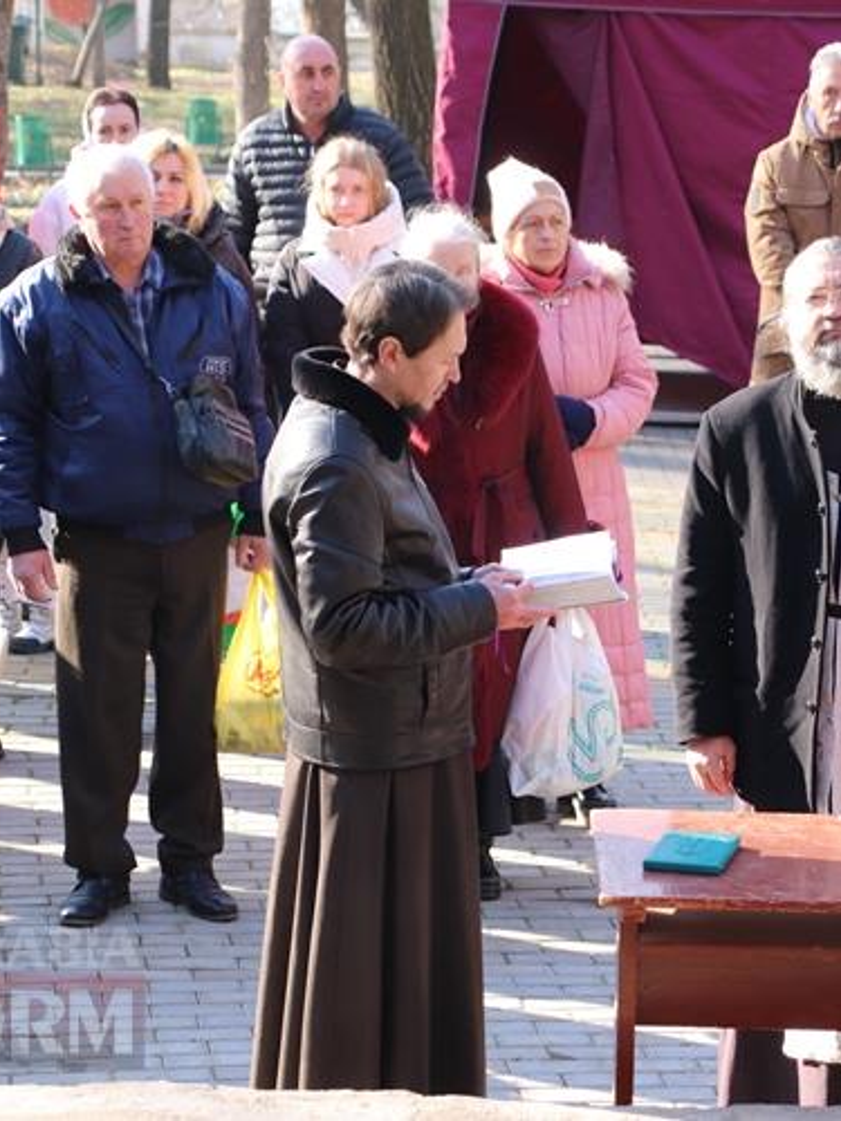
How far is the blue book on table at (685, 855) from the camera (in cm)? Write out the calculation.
Endpoints: (649, 850), (735, 856)
Actual size ≈ 15.5 cm
Size in pixels = √((735 − 649)² + (856 − 850)²) = 86 px
Focal length ≈ 2520 px
Distance from the camera = focal length × actual size / size in pixels = 2520 × 15.5 / 86 = 454.2 cm
